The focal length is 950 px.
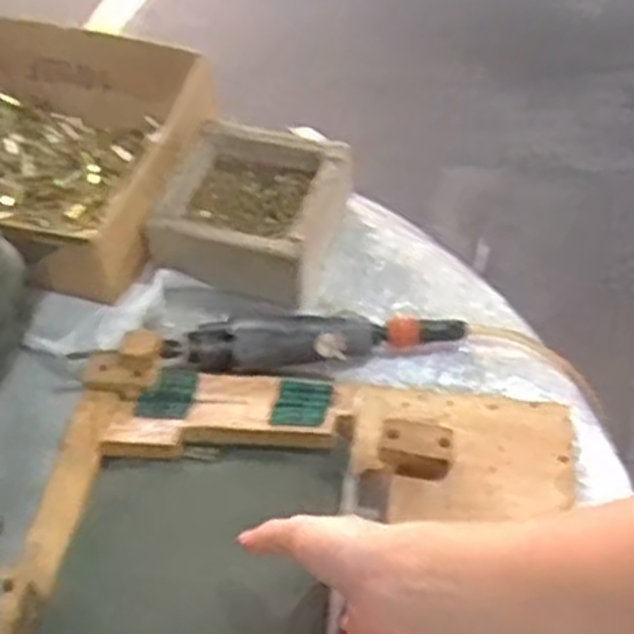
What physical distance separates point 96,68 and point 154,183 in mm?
222

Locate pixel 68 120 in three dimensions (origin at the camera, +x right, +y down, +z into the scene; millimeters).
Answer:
(-291, -231, 1102)

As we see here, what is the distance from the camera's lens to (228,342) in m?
0.87

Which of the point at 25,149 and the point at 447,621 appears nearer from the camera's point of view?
the point at 447,621

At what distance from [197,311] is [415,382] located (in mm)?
225

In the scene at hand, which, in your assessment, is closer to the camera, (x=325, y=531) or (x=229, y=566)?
(x=325, y=531)

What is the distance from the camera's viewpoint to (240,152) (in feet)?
3.29

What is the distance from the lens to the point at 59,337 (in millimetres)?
909

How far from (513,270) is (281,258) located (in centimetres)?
132.4

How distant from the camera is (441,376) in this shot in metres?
0.90

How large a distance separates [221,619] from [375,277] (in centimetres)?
40.3

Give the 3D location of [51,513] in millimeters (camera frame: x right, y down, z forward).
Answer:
(-209, 155, 739)

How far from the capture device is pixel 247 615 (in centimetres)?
66.9

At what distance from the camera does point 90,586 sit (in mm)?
667

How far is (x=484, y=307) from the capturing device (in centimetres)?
94.3

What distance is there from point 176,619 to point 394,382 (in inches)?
12.69

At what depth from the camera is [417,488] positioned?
0.76 m

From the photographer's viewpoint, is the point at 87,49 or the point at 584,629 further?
the point at 87,49

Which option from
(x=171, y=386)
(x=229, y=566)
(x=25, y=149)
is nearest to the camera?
(x=229, y=566)

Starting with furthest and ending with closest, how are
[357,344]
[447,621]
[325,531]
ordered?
[357,344] → [325,531] → [447,621]

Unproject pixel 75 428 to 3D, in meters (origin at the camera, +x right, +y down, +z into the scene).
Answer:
(-0.203, 0.094, 0.789)

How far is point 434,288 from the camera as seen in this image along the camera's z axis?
3.148ft

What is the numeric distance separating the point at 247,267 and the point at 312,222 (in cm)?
8.4
